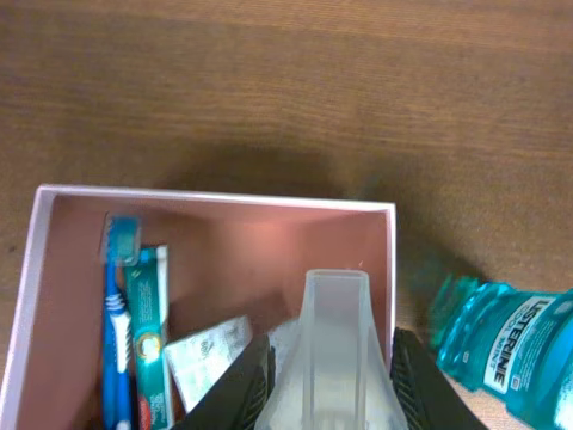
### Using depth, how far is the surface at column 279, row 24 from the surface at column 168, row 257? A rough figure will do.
It comes to 9in.

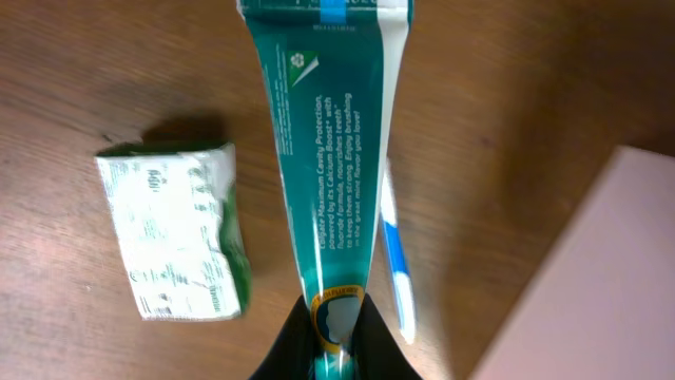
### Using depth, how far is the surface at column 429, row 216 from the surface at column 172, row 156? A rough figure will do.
It comes to 5in.

